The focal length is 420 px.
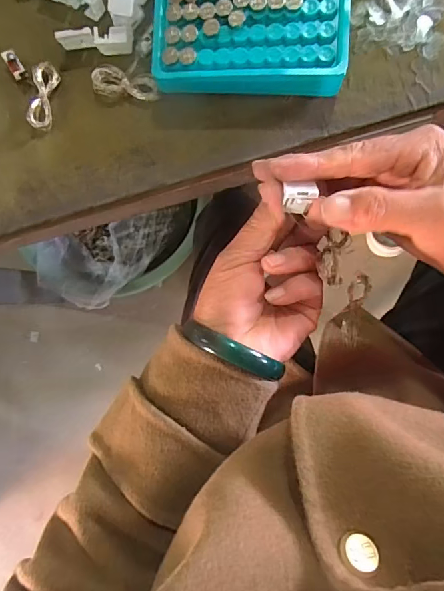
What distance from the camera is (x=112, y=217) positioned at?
17.96 inches

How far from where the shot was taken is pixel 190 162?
31.4 cm

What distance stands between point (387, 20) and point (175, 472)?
330 millimetres

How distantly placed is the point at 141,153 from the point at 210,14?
10.4 cm

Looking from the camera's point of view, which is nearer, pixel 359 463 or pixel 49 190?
pixel 359 463

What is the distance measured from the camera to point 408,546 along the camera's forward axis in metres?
0.17

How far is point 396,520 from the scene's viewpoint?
0.17 meters

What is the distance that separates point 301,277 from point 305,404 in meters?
0.08

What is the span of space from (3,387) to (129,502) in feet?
3.22

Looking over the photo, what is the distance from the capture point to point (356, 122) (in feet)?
0.98

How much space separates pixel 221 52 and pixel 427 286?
0.28m

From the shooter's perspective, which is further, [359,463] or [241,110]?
[241,110]

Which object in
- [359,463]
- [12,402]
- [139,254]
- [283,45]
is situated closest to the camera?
[359,463]

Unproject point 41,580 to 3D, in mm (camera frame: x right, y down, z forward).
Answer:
(-105, 166, 245)

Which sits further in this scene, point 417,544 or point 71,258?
point 71,258

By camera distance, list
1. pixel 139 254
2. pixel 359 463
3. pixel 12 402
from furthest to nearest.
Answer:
pixel 12 402 > pixel 139 254 > pixel 359 463

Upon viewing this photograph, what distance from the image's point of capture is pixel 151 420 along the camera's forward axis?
255 mm

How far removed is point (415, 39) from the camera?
0.950 feet

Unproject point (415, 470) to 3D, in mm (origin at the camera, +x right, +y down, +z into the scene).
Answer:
(78, 70, 170)

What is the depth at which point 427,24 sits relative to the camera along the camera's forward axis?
288 millimetres

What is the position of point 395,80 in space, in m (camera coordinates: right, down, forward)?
(0.121, -0.151, 0.295)

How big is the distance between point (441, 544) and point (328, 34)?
29.0cm

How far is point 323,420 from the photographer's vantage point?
202mm
